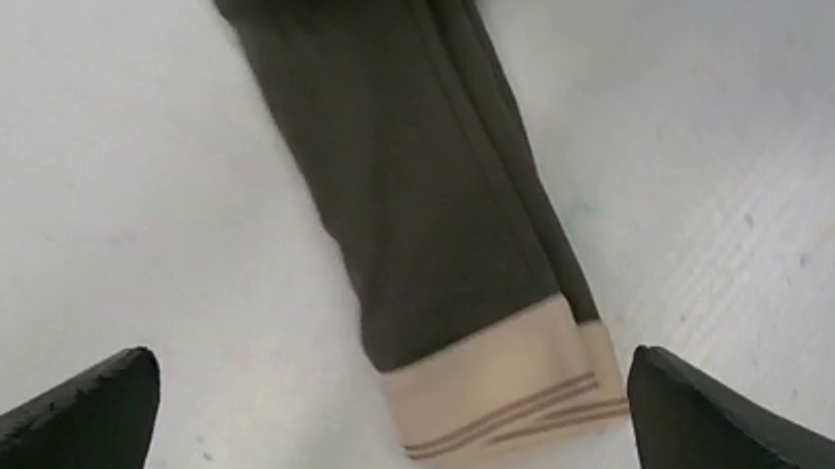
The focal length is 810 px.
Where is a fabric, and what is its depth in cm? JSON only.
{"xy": [374, 65], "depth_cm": 30.9}
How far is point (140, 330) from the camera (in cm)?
31.2
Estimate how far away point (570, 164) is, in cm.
31.3
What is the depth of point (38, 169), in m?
0.318
